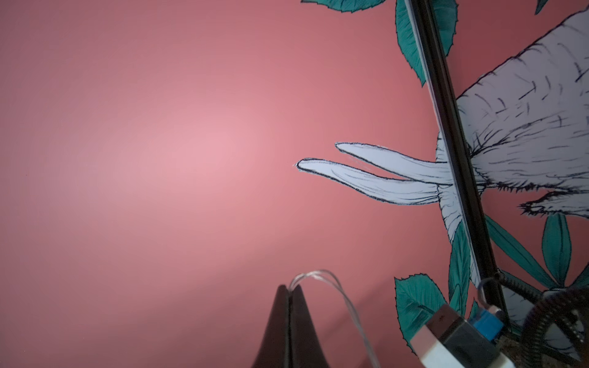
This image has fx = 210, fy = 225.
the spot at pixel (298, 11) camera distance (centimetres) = 38.4
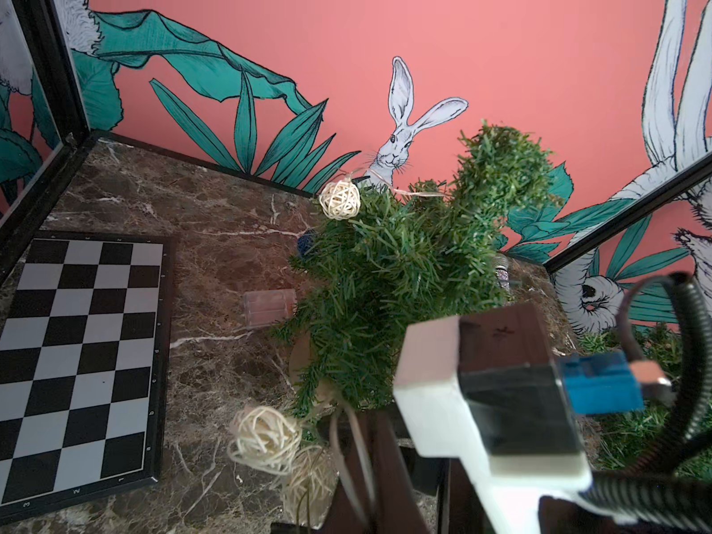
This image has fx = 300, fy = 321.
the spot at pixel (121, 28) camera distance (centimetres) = 42.4
